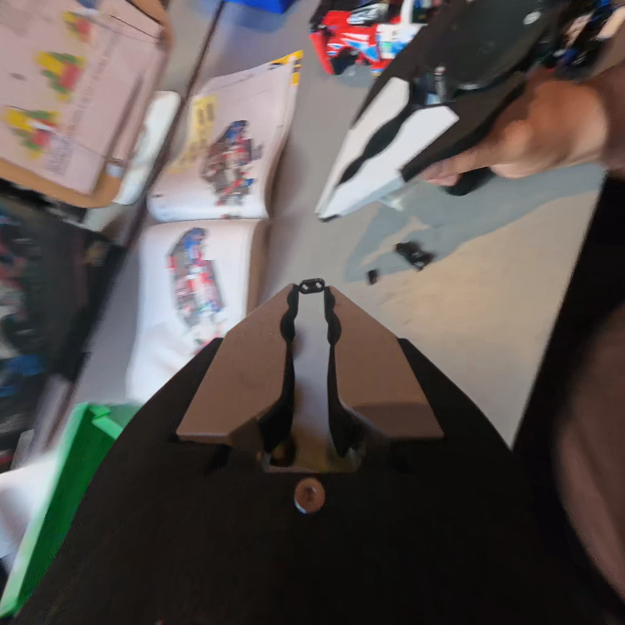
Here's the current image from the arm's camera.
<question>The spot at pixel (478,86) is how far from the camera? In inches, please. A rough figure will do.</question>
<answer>6 inches</answer>
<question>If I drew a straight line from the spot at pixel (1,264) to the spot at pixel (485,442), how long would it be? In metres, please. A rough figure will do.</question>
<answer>0.59 metres</answer>
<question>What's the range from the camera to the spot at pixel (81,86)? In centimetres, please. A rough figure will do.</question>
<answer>36 centimetres</answer>
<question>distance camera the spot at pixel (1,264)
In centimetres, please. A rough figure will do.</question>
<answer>38 centimetres</answer>
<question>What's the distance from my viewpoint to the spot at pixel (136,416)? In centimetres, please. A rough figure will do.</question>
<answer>7 centimetres</answer>
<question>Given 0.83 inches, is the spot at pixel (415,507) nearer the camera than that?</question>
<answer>No</answer>
